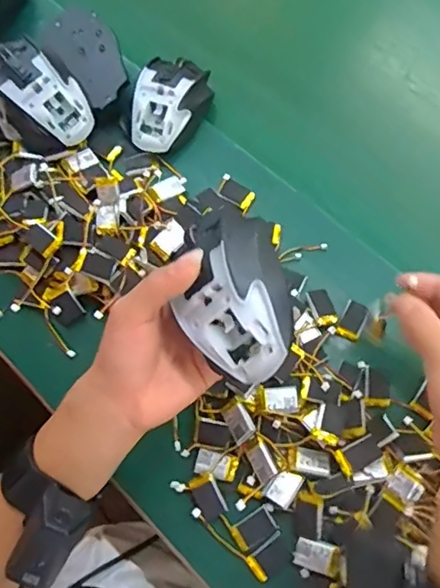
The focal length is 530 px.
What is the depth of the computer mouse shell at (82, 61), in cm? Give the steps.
Edges: (47, 23), (115, 102)
Actual size ≈ 10.6 cm
Size in pixels = √((115 − 47)² + (102 − 23)²) = 104 px
Depth = focal length × actual size / size in pixels = 530 × 10.6 / 104 = 54.0 cm
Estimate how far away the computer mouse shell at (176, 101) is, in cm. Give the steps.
Edges: (163, 59), (163, 156)
Actual size ≈ 9.7 cm
Size in pixels = 156 − 59 = 97 px
Depth = focal length × actual size / size in pixels = 530 × 9.7 / 97 = 53.0 cm
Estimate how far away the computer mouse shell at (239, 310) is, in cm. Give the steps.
Edges: (205, 215), (256, 385)
Actual size ≈ 10.8 cm
Size in pixels = √((256 − 205)² + (385 − 215)²) = 177 px
Depth = focal length × actual size / size in pixels = 530 × 10.8 / 177 = 32.3 cm
